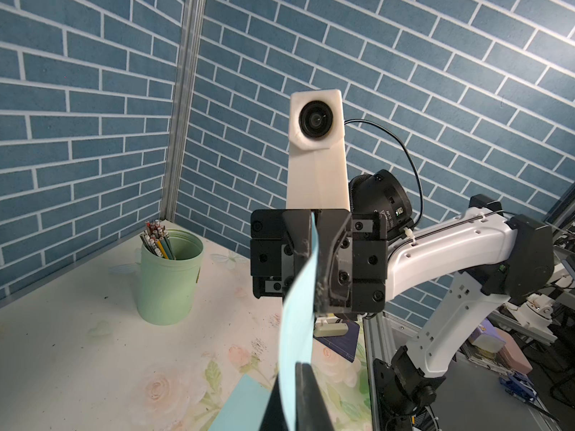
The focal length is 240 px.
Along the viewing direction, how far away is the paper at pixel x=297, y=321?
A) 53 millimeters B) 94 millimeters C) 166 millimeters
B

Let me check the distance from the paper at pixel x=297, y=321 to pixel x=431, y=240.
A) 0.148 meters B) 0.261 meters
B

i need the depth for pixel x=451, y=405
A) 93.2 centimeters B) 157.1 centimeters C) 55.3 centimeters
C

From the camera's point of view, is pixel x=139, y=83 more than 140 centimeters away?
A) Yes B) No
B

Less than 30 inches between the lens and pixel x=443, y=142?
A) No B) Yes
B

